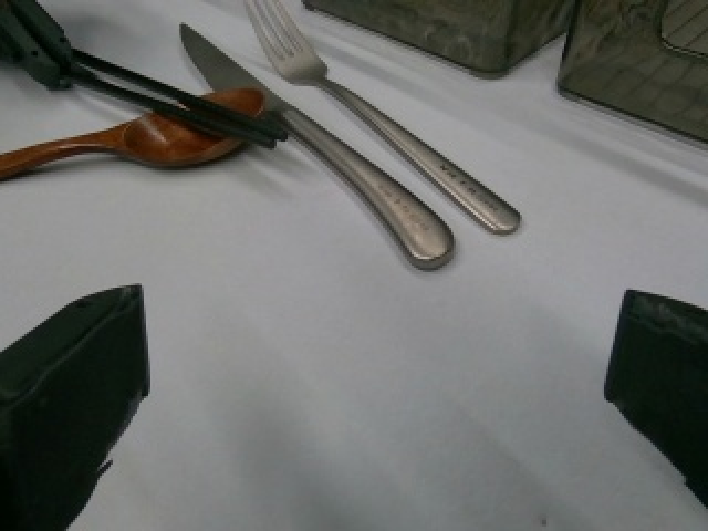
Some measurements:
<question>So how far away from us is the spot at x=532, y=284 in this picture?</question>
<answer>The camera is 15.3 centimetres from the spot at x=532, y=284.</answer>
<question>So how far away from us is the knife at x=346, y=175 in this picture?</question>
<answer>The camera is 19.2 centimetres from the knife at x=346, y=175.</answer>
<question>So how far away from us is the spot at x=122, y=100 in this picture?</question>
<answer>The camera is 24.4 centimetres from the spot at x=122, y=100.</answer>
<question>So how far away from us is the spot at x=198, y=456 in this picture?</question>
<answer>The camera is 12.6 centimetres from the spot at x=198, y=456.</answer>
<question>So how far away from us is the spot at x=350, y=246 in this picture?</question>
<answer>The camera is 17.0 centimetres from the spot at x=350, y=246.</answer>
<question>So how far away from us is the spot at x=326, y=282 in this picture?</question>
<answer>The camera is 16.1 centimetres from the spot at x=326, y=282.</answer>
